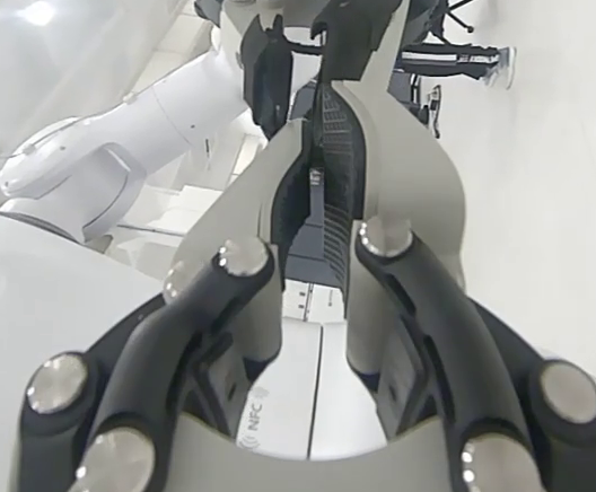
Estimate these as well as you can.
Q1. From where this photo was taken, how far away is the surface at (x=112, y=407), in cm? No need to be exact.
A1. 7 cm

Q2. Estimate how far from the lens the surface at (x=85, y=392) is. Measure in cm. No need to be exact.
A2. 8 cm

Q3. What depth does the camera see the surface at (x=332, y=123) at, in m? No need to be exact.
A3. 0.11 m

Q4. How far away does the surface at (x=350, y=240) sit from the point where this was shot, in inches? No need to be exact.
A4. 4 in

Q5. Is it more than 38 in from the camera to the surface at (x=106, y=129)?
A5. No

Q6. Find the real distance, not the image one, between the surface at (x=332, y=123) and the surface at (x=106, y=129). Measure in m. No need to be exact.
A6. 0.49 m

